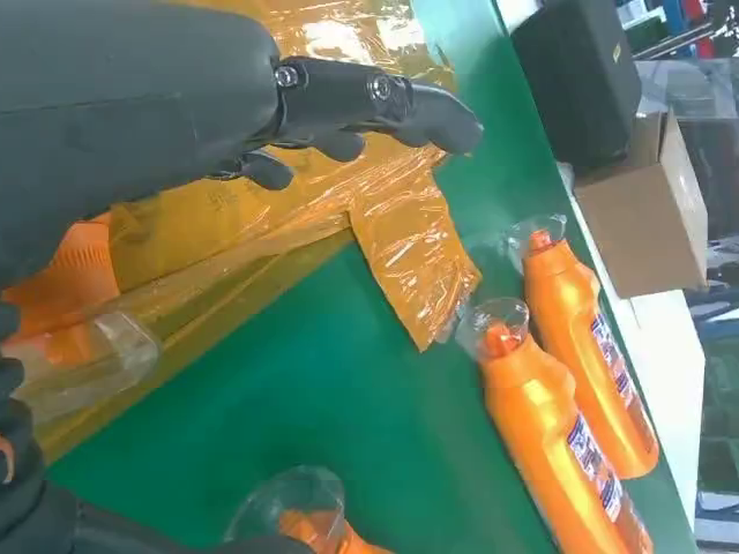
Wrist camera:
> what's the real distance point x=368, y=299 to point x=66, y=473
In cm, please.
21.2
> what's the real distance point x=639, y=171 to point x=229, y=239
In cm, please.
64.3
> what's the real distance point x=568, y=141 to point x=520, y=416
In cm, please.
47.4
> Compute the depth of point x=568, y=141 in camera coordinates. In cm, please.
71.7
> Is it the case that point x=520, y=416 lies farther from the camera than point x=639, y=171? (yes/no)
no
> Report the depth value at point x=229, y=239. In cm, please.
27.5
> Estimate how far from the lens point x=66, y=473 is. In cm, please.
19.9
